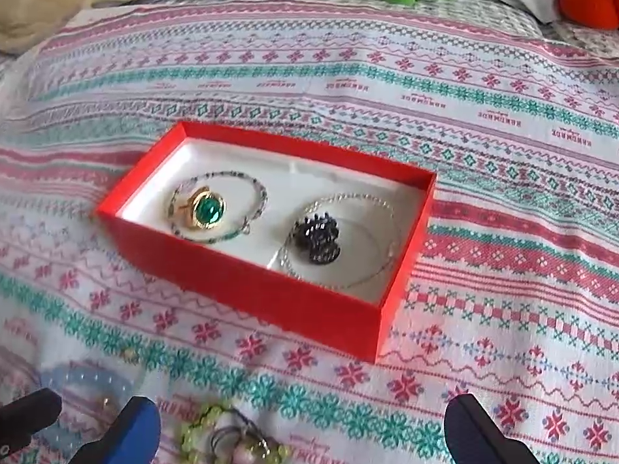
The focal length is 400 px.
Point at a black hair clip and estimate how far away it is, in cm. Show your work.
Position in the image: (316, 240)
Endpoints: (309, 216), (326, 264)
Size in pixels = sqrt((326 - 309)^2 + (264 - 216)^2) = 51 px
True size ≈ 2.7 cm
Distance = focal length * true size / size in pixels = 400 * 2.7 / 51 = 21.2 cm
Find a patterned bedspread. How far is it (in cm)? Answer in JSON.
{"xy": [596, 291], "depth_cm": 20.6}
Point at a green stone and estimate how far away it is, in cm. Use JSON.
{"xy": [204, 212], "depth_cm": 21.5}
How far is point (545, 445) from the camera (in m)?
0.16
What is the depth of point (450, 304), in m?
0.22
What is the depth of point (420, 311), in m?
0.22
